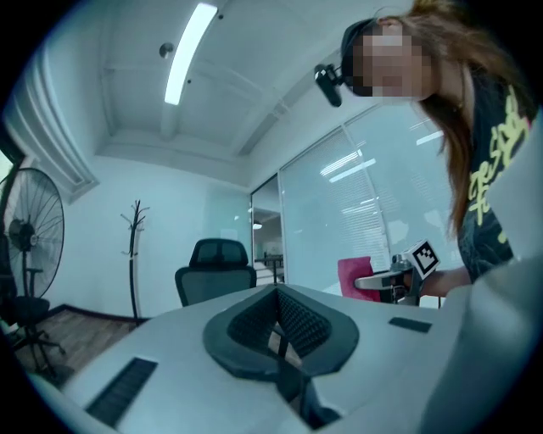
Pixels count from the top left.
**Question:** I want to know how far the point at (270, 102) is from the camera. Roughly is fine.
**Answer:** approx. 1.6 metres

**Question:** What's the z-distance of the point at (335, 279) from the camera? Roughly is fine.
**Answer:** approx. 1.0 metres

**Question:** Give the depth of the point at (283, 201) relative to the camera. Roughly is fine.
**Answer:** approx. 1.8 metres

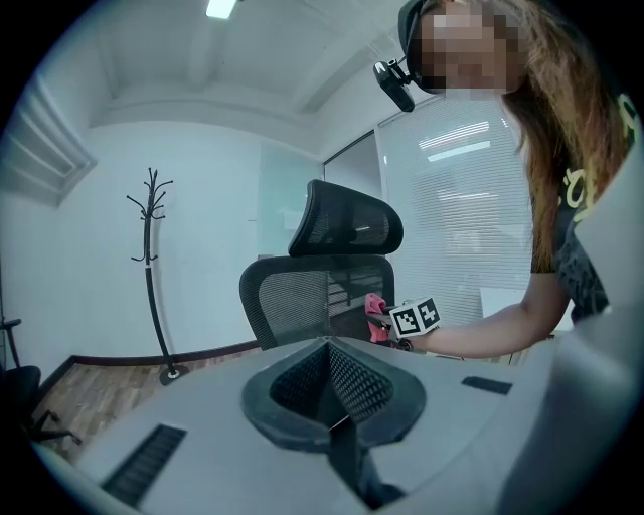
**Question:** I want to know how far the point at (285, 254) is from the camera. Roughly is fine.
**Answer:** approx. 1.6 metres

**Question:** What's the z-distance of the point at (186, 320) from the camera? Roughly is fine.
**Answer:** approx. 1.1 metres

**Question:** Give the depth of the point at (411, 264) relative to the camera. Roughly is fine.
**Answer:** approx. 1.1 metres

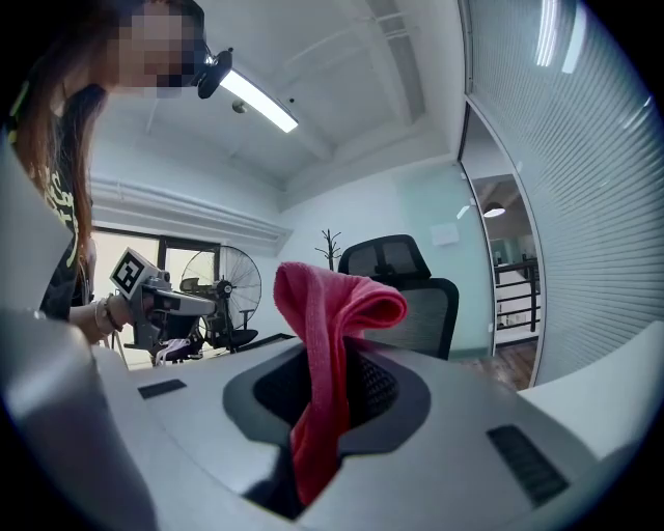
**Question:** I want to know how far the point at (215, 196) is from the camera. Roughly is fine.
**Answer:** approx. 2.0 metres

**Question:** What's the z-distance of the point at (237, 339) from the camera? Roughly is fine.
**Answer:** approx. 1.5 metres

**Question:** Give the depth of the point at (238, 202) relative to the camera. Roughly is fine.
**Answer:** approx. 2.3 metres

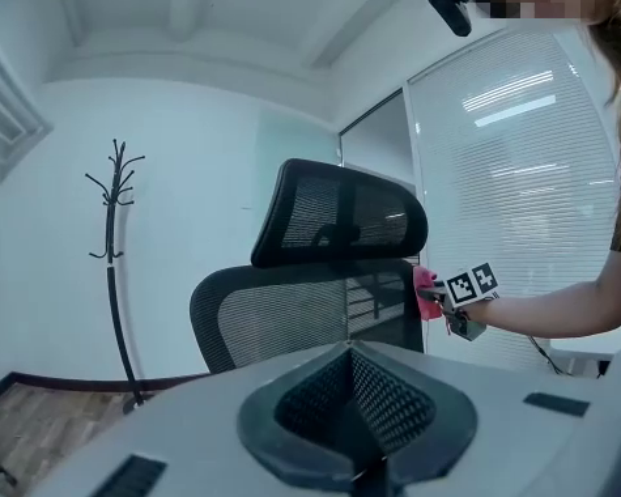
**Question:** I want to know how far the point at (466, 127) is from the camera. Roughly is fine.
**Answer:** approx. 0.8 metres

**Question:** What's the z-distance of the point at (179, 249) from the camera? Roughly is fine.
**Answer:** approx. 1.3 metres

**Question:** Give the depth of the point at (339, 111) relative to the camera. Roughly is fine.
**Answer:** approx. 1.9 metres

